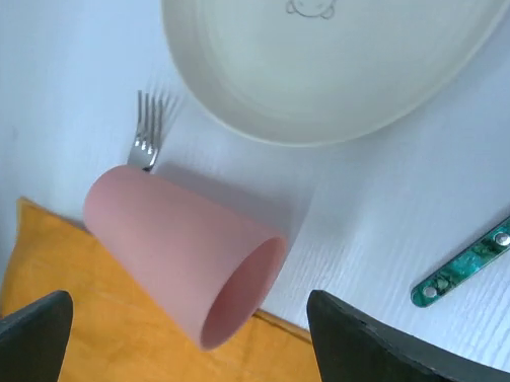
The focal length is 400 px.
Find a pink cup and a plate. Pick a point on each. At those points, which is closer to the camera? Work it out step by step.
Pink cup: pixel (209, 263), depth ≈ 21.4 cm
Plate: pixel (294, 71), depth ≈ 24.5 cm
Depths: 21.4 < 24.5
Closer to the camera: pink cup
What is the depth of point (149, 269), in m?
0.240
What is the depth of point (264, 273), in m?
0.258
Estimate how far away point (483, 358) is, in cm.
22.6
